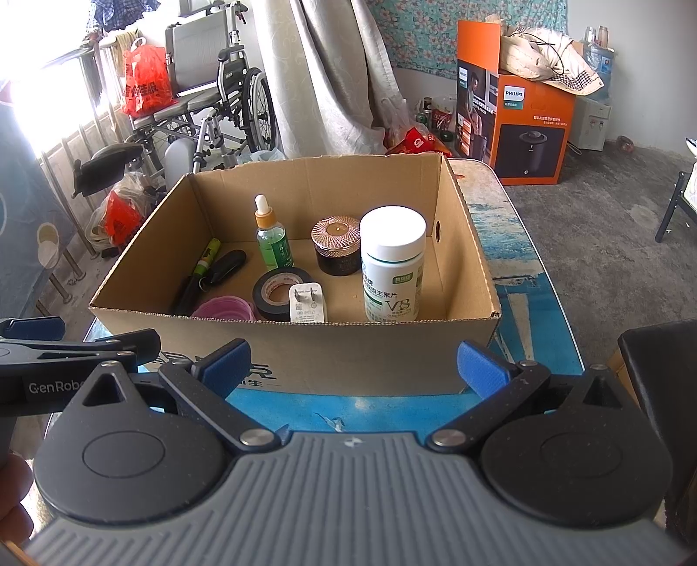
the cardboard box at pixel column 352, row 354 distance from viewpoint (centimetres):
21.2
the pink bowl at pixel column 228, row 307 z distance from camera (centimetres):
33.0
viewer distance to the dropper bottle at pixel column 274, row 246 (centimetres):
35.0
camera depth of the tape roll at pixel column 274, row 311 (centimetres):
32.4
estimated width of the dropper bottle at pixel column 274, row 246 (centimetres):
3.2
